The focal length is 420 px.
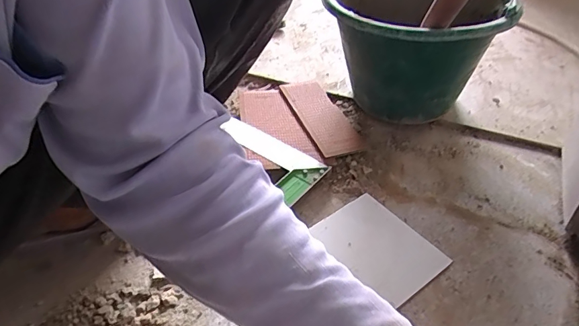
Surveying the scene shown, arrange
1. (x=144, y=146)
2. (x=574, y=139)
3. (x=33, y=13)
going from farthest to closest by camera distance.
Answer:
(x=574, y=139) > (x=144, y=146) > (x=33, y=13)

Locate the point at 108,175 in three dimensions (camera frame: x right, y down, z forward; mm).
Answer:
(-108, 8, 253)

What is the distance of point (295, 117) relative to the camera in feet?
2.19

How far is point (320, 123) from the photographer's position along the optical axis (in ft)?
2.13

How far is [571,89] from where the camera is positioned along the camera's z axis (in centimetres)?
71.3

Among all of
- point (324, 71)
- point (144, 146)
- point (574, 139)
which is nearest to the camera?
point (144, 146)

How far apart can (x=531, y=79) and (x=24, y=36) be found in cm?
78.9

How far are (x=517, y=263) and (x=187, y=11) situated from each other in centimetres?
43.9

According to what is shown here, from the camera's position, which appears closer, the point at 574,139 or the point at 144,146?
the point at 144,146

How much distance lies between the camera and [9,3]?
198 millimetres

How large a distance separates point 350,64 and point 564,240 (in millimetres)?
364

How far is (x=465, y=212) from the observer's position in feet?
1.76

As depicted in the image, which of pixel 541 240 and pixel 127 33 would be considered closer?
pixel 127 33

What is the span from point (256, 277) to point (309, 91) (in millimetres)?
512

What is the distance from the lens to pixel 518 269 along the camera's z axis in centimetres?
47.1

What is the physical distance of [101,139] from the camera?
242 millimetres

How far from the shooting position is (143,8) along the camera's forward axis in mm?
225

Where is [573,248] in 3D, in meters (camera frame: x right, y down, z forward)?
(0.330, 0.099, 0.484)

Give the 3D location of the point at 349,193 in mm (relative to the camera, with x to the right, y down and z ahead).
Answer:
(81, 41, 567)

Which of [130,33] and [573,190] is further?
[573,190]

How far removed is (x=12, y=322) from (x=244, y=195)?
0.35 metres

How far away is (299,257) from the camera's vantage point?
25.4 cm

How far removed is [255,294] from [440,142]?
47.2cm
